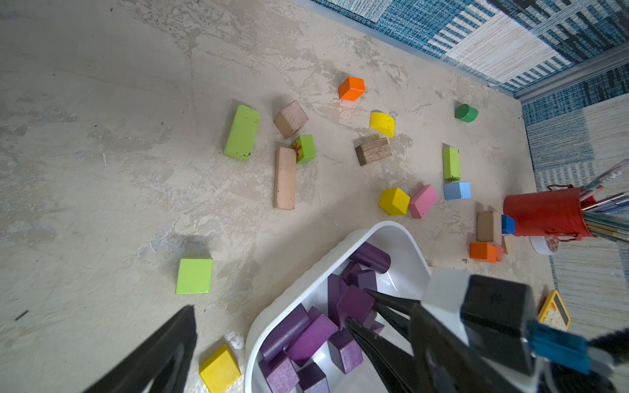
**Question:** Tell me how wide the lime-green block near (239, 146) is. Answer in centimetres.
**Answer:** The lime-green block near (239, 146): about 3 cm.

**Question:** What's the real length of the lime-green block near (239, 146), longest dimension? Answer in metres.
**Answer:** I make the lime-green block near (239, 146) about 0.06 m.

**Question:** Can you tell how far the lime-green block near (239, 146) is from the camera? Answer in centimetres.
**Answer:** Its depth is about 26 cm.

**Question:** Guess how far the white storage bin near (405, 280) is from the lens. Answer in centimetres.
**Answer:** Around 32 cm.

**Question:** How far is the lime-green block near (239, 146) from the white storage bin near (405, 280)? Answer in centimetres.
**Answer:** Estimated: 29 cm.

